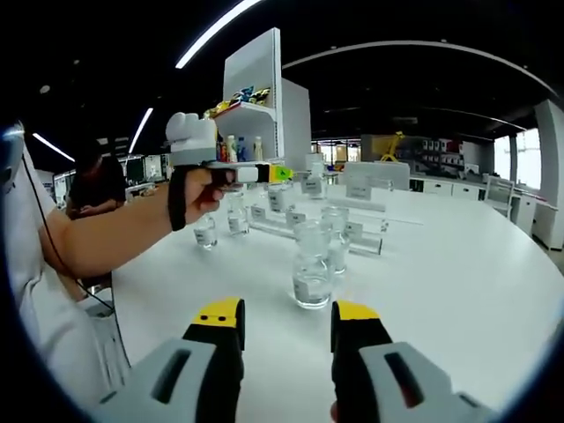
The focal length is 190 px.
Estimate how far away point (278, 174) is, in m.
0.273
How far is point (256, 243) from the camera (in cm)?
36.0
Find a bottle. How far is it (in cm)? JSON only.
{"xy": [312, 277], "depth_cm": 17.6}
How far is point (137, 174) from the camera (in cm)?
482.6
